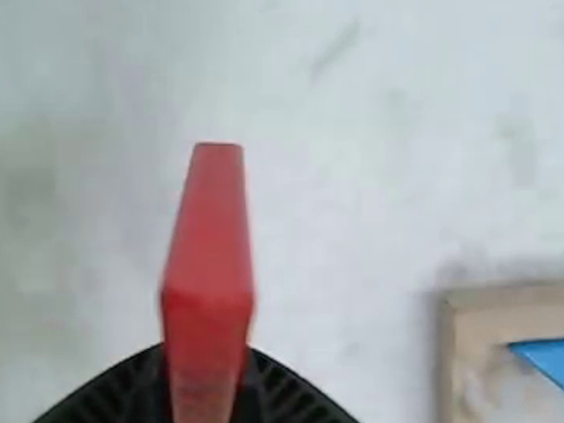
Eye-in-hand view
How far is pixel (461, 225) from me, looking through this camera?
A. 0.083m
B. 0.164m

B

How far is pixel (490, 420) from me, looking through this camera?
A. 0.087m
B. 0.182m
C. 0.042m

B

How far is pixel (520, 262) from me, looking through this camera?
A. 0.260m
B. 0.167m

B

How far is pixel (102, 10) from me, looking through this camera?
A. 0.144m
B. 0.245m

A

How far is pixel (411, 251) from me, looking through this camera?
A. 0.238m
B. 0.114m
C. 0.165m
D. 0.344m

C

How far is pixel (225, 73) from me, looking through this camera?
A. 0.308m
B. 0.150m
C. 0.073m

B

